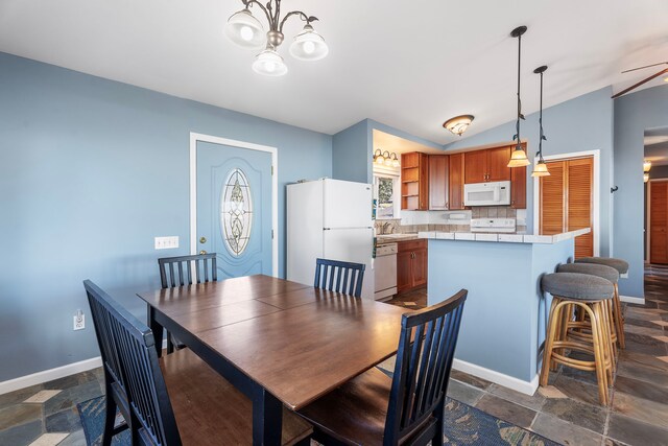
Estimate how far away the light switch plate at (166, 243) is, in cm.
274.8
